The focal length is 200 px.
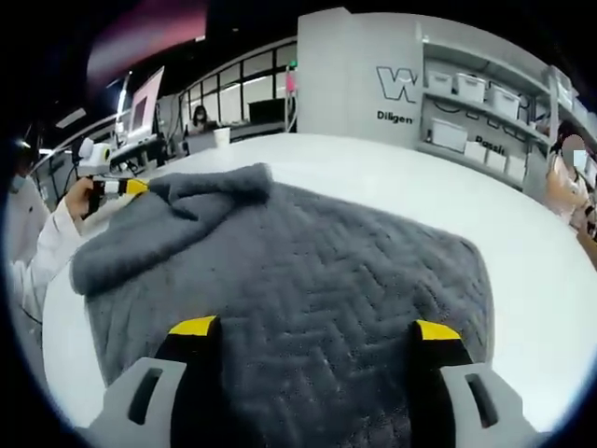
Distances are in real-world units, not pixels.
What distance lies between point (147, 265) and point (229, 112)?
527.1cm

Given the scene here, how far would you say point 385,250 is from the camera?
0.569 feet

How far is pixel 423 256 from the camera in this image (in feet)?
0.542

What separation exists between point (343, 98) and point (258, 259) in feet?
8.977

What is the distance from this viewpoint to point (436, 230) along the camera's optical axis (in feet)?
0.664

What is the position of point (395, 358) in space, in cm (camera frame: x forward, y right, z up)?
(9.2, 5.1, -7.5)

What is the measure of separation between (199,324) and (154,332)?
0.184ft

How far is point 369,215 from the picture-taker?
0.228 m

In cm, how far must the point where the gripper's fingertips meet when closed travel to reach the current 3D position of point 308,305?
1.3

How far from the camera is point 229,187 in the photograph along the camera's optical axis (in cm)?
24.3

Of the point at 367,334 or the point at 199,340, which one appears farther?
the point at 367,334

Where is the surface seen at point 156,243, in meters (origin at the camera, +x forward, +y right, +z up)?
(0.168, -0.166, -0.011)

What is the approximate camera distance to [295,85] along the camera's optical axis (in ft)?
7.110

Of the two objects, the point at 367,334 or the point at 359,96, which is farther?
the point at 359,96

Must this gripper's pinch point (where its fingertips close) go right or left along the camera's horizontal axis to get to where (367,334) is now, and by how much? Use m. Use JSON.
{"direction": "right", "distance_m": 0.025}

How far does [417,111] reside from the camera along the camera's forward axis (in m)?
1.788

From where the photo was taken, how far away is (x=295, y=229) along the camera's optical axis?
207mm

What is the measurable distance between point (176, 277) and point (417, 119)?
8.618ft

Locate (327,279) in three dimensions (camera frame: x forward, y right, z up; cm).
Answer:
(14.9, 1.5, -3.6)

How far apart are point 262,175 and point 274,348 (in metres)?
0.219

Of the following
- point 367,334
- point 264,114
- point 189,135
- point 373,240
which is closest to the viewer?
point 367,334

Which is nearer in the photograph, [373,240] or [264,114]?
[373,240]

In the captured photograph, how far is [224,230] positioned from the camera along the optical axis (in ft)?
0.678

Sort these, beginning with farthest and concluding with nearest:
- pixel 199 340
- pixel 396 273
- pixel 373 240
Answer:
1. pixel 373 240
2. pixel 396 273
3. pixel 199 340

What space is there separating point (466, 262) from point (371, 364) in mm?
146

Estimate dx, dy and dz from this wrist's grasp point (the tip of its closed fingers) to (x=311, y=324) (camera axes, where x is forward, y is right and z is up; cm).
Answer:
(-1.1, -1.0, -0.3)

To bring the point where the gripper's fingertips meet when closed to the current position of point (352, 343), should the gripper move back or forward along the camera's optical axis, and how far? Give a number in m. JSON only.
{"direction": "back", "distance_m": 0.023}
